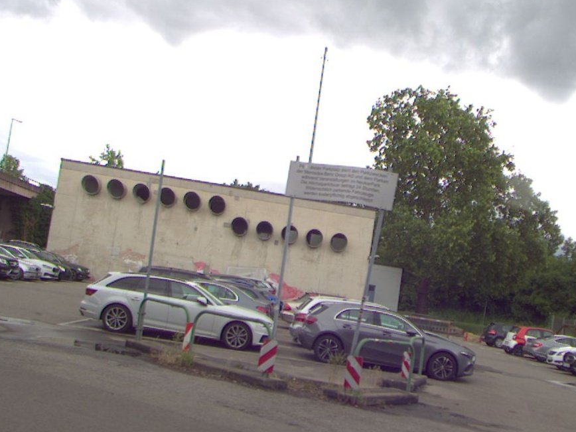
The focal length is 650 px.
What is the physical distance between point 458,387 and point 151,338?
6996 mm

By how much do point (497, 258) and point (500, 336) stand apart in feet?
43.5

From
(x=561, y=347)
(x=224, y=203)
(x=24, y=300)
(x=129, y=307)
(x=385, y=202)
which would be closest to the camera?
(x=385, y=202)

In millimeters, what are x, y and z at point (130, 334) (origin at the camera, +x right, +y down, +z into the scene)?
(-3602, 2624, 15146)

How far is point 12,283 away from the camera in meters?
27.4

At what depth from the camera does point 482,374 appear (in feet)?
58.7

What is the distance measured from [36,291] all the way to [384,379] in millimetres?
16053

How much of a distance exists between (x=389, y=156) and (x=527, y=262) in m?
14.1

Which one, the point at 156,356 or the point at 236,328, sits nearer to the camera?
the point at 156,356

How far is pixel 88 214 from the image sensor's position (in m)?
39.9

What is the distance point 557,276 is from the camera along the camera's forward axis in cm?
6858

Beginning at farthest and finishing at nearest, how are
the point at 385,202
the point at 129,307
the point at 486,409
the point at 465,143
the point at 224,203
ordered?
1. the point at 465,143
2. the point at 224,203
3. the point at 129,307
4. the point at 486,409
5. the point at 385,202

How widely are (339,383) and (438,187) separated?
1594 inches

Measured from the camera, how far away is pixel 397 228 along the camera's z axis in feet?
161

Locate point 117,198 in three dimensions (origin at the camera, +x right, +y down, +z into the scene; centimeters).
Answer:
(-1010, -95, 3996)

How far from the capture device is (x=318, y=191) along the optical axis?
10603 mm

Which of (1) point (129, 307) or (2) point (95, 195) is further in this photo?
(2) point (95, 195)

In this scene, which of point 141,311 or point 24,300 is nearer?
point 141,311

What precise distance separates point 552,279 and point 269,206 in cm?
4178

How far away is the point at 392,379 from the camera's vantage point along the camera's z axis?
12.5m

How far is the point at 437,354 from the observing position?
49.6ft

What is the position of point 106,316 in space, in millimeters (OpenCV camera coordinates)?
(-4183, 2246, 15303)

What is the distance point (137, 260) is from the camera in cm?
3962
